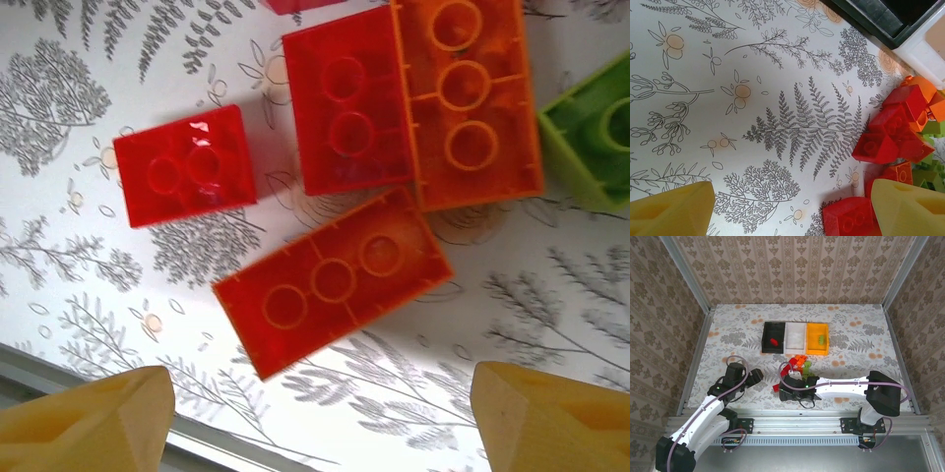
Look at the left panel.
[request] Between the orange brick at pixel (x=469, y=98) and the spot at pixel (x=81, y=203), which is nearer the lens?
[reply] The orange brick at pixel (x=469, y=98)
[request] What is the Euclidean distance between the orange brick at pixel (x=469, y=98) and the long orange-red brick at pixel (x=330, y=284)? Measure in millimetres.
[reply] 65 millimetres
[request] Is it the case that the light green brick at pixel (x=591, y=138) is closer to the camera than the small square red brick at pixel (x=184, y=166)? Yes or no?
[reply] Yes
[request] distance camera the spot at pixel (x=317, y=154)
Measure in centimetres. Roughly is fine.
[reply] 11 centimetres
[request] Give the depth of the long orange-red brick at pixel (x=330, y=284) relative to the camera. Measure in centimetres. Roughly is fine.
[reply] 11 centimetres
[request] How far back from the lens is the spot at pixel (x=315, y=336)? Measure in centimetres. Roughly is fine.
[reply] 11 centimetres
